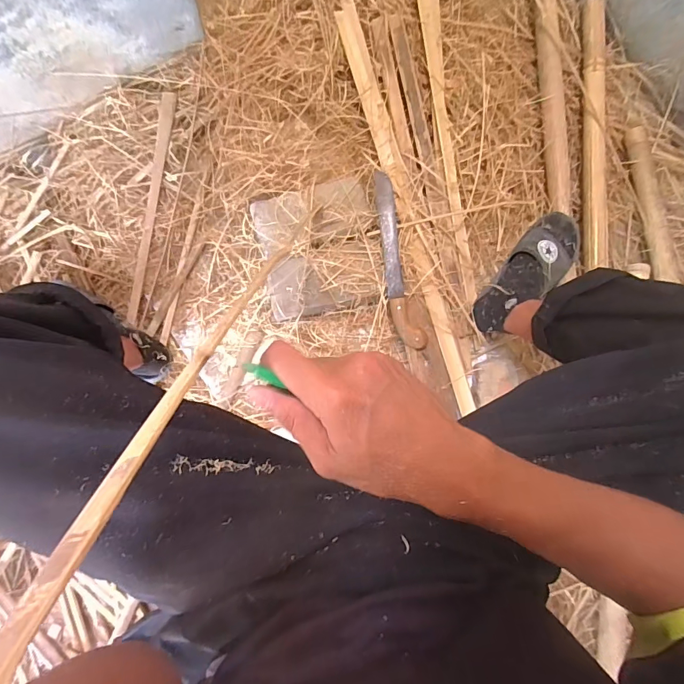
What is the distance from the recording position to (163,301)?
0.748 metres

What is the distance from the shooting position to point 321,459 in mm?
230

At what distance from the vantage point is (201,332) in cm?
74.8

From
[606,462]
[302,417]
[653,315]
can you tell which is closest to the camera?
[302,417]

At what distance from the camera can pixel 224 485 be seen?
33.9cm

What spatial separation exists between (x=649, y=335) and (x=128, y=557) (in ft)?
1.765

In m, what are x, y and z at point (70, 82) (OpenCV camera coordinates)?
(-0.457, -0.437, 0.687)

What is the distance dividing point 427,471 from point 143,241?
2.335 ft

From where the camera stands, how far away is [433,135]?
797mm

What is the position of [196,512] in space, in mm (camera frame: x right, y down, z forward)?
(-115, 135, 324)

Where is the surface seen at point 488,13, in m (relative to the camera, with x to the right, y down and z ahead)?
(0.306, -0.686, 0.852)

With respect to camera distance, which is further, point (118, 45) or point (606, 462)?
point (118, 45)

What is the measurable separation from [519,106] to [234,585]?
94.4 centimetres

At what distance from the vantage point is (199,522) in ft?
1.070

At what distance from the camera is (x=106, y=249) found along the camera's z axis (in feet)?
2.453

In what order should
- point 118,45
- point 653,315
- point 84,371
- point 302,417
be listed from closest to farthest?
point 302,417, point 84,371, point 653,315, point 118,45

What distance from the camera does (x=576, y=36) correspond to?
2.810ft

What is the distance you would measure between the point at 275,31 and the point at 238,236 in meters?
0.416

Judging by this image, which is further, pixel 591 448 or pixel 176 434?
pixel 591 448

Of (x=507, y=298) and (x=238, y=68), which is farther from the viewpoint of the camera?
(x=238, y=68)

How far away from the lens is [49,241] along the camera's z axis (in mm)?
745

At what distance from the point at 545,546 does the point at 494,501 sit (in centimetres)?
5.5

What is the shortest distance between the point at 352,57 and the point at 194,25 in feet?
0.960
